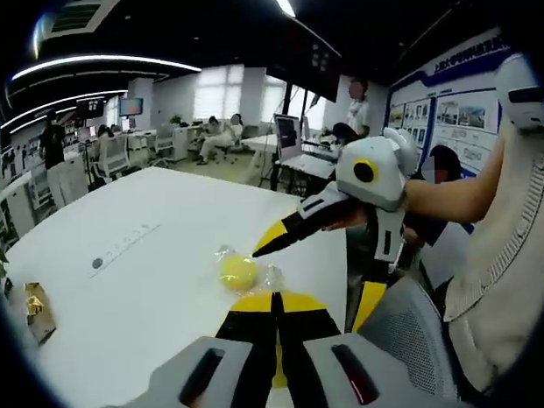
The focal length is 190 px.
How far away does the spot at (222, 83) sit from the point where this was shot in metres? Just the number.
4.38
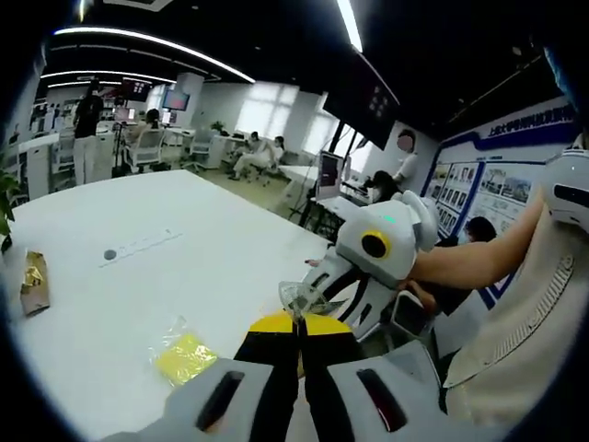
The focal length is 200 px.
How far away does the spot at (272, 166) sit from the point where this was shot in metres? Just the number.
3.98
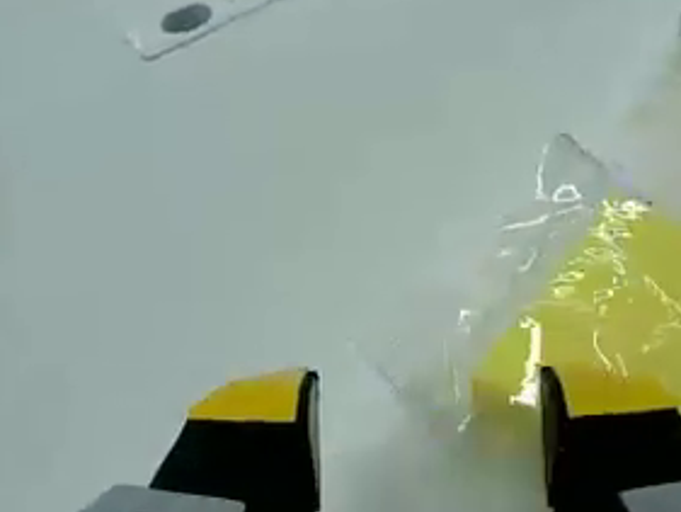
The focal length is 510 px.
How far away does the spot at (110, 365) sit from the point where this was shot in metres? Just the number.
0.19
